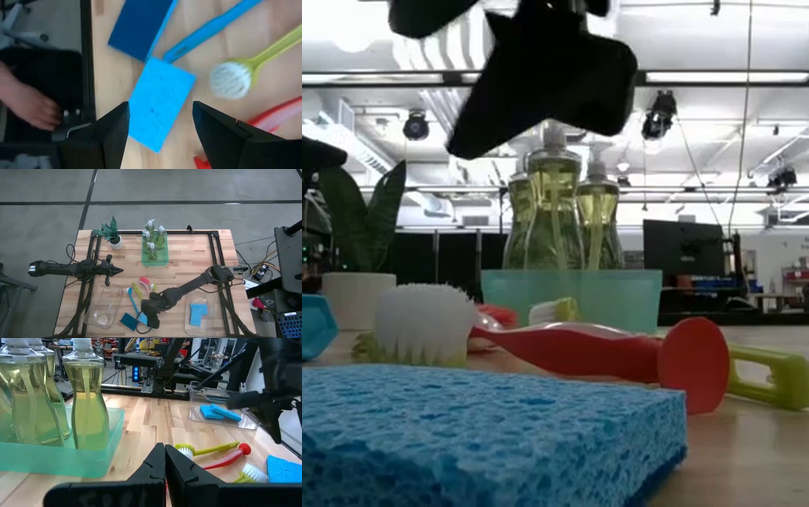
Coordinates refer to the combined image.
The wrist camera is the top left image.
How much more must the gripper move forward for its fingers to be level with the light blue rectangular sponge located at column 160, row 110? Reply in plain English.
Along where the gripper points, the separation between its tips and the light blue rectangular sponge located at column 160, row 110 is 7 centimeters.
